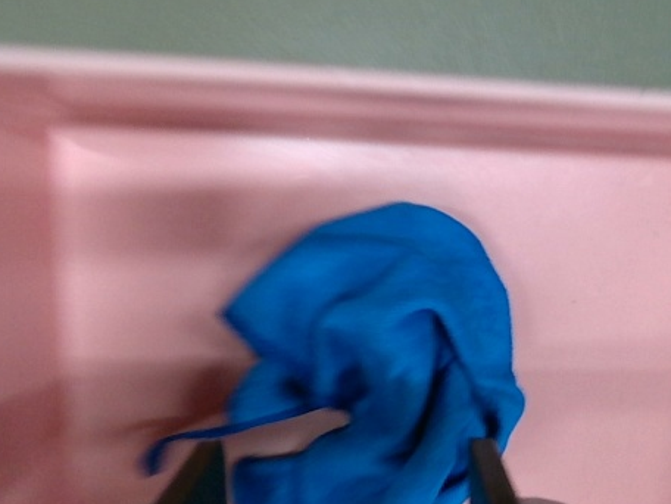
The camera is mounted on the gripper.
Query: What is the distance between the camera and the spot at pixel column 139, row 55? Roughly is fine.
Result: Approximately 23 cm
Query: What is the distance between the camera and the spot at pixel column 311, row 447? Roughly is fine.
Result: Approximately 25 cm
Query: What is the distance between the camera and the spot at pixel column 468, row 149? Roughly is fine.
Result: Approximately 23 cm
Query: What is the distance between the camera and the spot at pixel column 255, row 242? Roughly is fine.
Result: Approximately 24 cm
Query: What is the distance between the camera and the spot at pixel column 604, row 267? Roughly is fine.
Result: Approximately 25 cm
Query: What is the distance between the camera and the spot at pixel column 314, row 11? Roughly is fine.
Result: Approximately 23 cm
